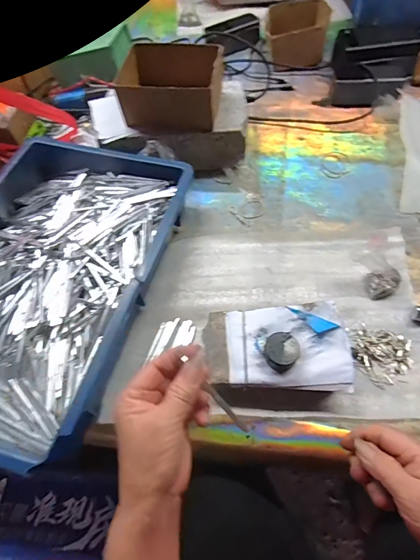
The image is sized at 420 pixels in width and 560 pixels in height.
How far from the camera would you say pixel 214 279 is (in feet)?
1.575

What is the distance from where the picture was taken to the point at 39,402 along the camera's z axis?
0.378 meters

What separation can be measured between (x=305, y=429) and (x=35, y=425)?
299mm

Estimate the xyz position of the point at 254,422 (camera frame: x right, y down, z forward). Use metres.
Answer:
(0.052, 0.164, 0.393)

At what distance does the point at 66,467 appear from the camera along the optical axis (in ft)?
2.012

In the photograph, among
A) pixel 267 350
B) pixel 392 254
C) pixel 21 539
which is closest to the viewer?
pixel 267 350

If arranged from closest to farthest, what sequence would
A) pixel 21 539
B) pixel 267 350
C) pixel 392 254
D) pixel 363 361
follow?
pixel 267 350 → pixel 363 361 → pixel 392 254 → pixel 21 539

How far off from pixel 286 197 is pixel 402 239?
7.19 inches

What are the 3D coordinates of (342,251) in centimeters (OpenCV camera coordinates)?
(19.8, -4.3, 50.7)

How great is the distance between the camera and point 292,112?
66.4cm

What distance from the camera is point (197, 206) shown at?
569 mm

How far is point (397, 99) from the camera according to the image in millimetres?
617

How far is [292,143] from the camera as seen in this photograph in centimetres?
62.5

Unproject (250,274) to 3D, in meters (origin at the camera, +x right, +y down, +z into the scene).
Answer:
(0.058, -0.008, 0.481)

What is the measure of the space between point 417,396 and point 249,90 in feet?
2.079

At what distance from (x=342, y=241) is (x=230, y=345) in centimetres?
25.1

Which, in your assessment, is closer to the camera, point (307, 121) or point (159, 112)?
point (159, 112)

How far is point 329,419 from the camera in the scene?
0.391 metres

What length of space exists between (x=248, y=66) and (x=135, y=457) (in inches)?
30.98

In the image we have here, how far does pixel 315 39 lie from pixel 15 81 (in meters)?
0.602

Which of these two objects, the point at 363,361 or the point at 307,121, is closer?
the point at 363,361

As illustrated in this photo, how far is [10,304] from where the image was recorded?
0.422 m
